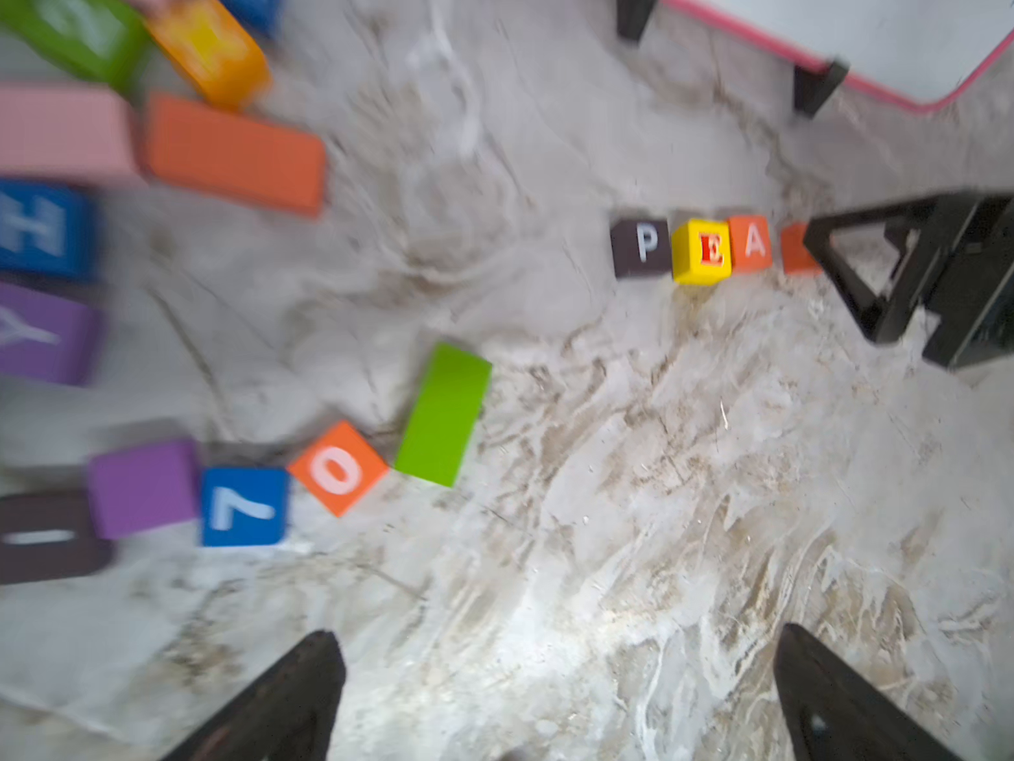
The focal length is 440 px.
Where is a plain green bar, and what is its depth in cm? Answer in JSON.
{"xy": [450, 399], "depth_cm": 20.6}
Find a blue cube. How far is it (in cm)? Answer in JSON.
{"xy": [48, 248], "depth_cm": 15.9}
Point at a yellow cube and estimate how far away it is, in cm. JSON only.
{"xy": [701, 239], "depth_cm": 24.9}
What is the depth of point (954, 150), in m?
0.363
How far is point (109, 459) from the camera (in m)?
0.164
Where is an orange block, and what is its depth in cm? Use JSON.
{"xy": [221, 153], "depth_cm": 17.8}
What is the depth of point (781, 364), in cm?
29.4
